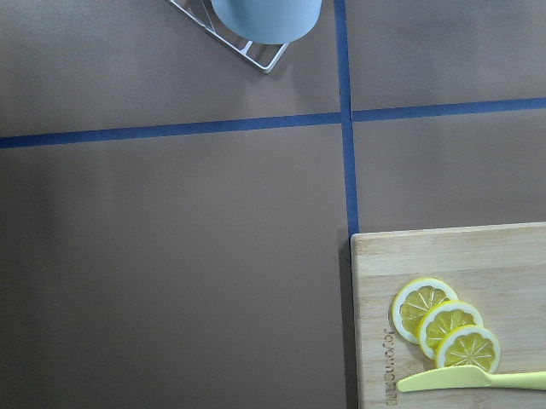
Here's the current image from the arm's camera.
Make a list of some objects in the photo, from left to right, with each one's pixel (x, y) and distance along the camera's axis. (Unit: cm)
light blue bowl: [262, 21]; 25.0 cm
white wire rack: [263, 57]; 35.4 cm
lemon slice: [415, 299]; 34.8 cm
lemon slice: [444, 317]; 34.4 cm
light green knife: [461, 376]; 34.7 cm
lemon slice: [476, 345]; 34.5 cm
wooden cutting board: [499, 270]; 35.0 cm

